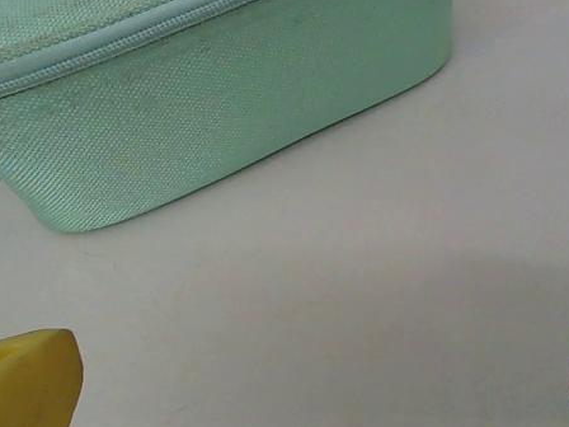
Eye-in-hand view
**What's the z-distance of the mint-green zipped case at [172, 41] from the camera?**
16.5 centimeters.

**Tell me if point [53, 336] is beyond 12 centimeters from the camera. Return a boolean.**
False

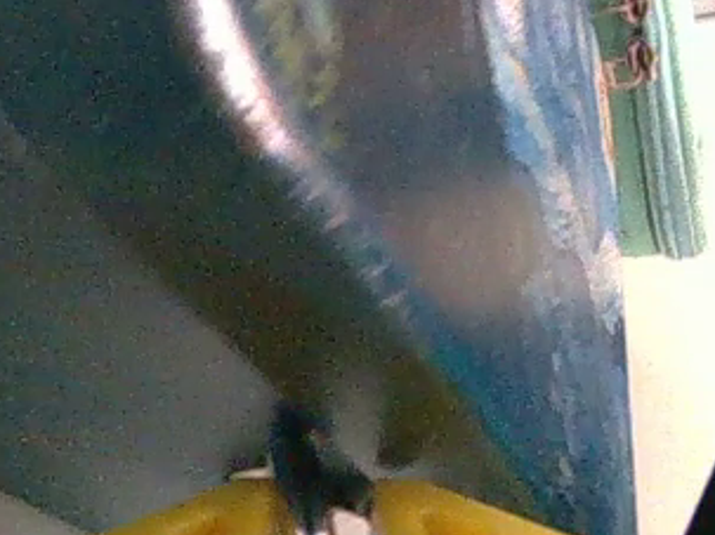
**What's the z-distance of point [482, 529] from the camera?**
8.2 centimeters.

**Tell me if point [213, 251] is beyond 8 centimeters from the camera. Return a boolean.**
False

